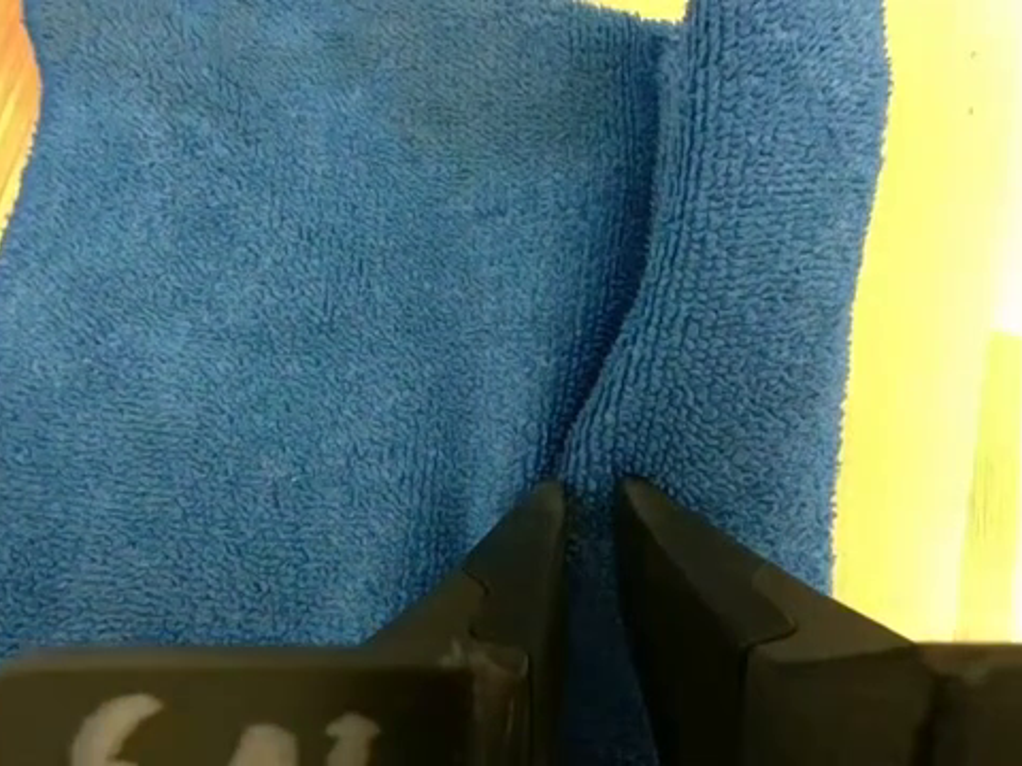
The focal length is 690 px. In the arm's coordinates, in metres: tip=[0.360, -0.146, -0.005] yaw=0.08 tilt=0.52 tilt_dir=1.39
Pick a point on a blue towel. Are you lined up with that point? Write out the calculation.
Blue towel: pixel (595, 437)
Spot straight below the gripper: (582, 510)
Gap right in the image ≈ 0.000 m
Gap up in the image ≈ 0.011 m
Image right, in the arm's axes = (cos(yaw), sin(yaw)) = (cos(0.08), sin(0.08)) = (0.997, 0.080)
Image up, in the arm's axes = (-sin(yaw), cos(yaw)) = (-0.080, 0.997)
Move = gap right × image right + gap up × image up = 0.000 × (0.997, 0.080) + 0.011 × (-0.080, 0.997) = (-0.001, 0.011) m
Goal = tip + move = (0.360, -0.146) + (-0.001, 0.011) = (0.359, -0.135) m
Distance to move = √((-0.001)² + 0.011²) = 0.011 m
Lined up (within 0.02 m)? 0.011 < 0.02, so yes
